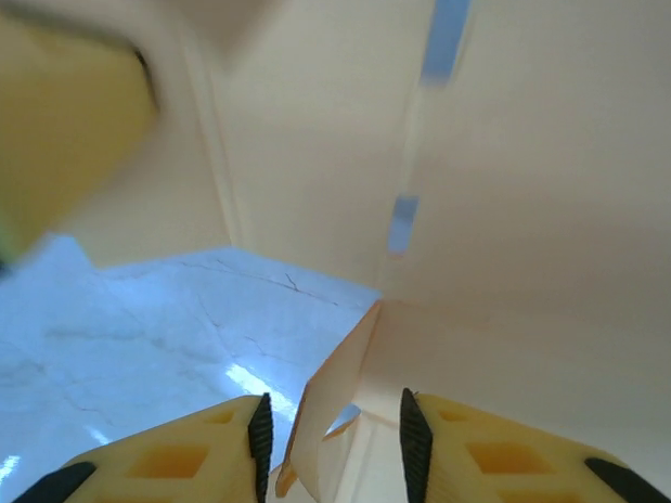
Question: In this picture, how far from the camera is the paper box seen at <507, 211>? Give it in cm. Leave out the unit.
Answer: 13

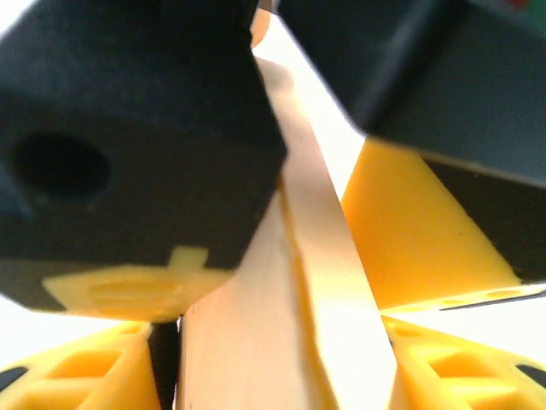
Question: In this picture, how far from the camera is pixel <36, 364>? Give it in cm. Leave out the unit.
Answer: 6

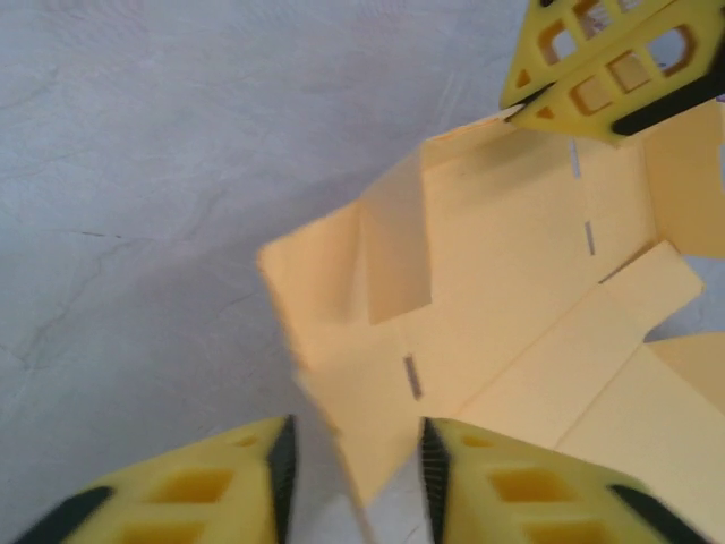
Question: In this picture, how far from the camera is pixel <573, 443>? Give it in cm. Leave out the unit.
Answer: 20

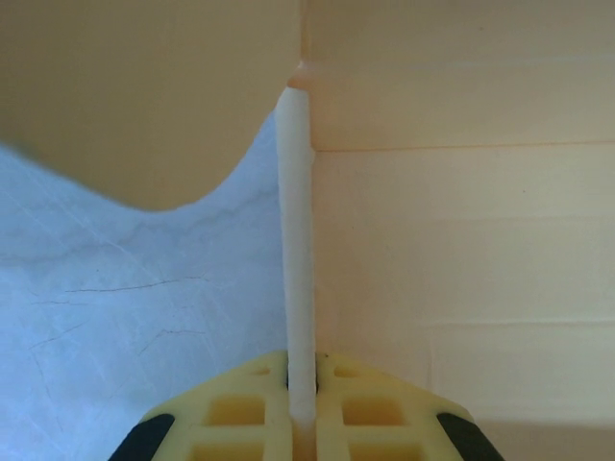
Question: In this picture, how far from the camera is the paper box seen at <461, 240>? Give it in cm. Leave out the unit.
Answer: 10

